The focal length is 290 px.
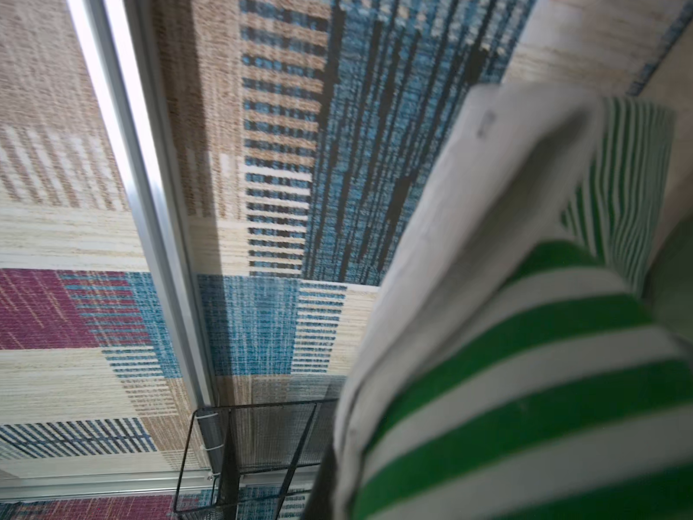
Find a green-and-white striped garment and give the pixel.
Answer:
(529, 360)

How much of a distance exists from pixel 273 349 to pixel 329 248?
0.669 ft

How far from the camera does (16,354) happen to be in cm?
38.5

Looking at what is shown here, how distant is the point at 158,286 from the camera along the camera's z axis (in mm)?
293

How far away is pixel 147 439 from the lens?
0.589 m

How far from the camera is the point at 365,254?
13.59 inches

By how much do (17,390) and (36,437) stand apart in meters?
0.167

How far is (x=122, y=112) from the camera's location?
19.7cm

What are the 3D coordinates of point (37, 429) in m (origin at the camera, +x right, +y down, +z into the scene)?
(-0.520, 0.266, 0.512)

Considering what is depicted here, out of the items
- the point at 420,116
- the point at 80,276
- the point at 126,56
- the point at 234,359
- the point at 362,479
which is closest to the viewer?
the point at 362,479

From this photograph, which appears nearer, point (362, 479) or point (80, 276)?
point (362, 479)

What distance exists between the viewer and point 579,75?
0.224 meters

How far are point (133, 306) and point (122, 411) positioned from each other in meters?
0.273

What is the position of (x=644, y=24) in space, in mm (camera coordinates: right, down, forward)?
(215, -158, 201)

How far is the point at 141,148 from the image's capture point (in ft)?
0.692

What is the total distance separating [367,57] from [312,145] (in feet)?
0.255

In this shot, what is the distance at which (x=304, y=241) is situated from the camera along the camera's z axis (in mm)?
327
